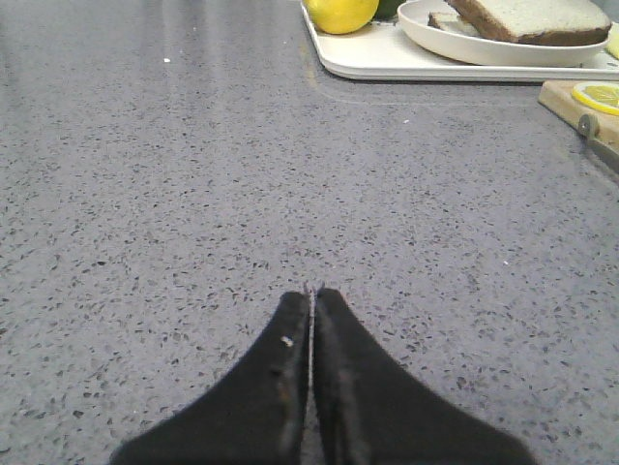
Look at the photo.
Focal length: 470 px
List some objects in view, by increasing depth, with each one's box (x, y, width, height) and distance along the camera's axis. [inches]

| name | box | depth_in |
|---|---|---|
| wooden cutting board | [539, 80, 80, 71] | 13.9 |
| bread slice | [446, 0, 165, 46] | 16.1 |
| white tray | [302, 4, 317, 78] | 18.0 |
| bread slice | [427, 12, 54, 26] | 18.5 |
| white plate | [398, 0, 210, 67] | 20.2 |

